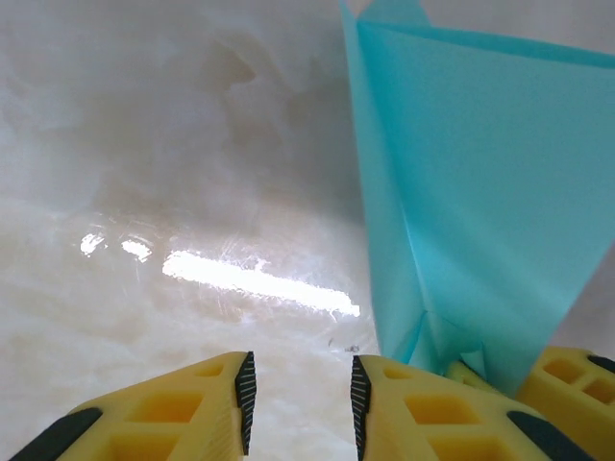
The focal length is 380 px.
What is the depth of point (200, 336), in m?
0.14
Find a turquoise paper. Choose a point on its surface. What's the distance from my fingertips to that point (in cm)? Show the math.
Where the fingertips would meet: at (304, 371), depth: about 9.4 cm
Turquoise paper: at (485, 132), depth: about 11.9 cm
Ahead = object depth - fingertip depth = 11.9 - 9.4 = 2.5 cm
Right of the fingertips: about 5.8 cm
Down from the fingertips: about -6.6 cm
Straight-line distance = sqrt(ahead^2 + right^2 + down^2) = sqrt(2.5^2 + 5.8^2 + (-6.6)^2) = 9.1 cm
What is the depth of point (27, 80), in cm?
10.0
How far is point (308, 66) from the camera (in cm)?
10.8
